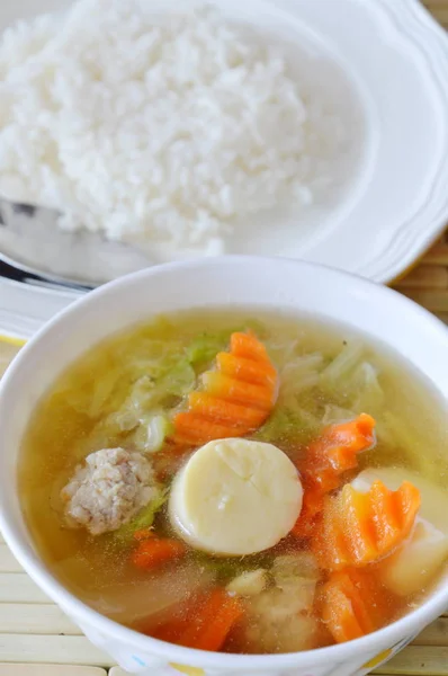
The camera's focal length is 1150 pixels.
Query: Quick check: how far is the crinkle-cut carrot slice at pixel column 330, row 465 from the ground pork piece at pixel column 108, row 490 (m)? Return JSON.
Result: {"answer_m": 0.061}
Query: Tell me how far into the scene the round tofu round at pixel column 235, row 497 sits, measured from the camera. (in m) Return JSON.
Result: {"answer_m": 0.289}
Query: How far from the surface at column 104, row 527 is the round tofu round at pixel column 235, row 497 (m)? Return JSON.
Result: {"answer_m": 0.035}
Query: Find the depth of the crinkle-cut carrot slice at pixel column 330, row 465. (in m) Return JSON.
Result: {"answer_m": 0.313}
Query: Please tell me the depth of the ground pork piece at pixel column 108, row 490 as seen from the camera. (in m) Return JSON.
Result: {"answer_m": 0.296}
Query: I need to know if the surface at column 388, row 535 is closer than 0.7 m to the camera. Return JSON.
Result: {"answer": true}
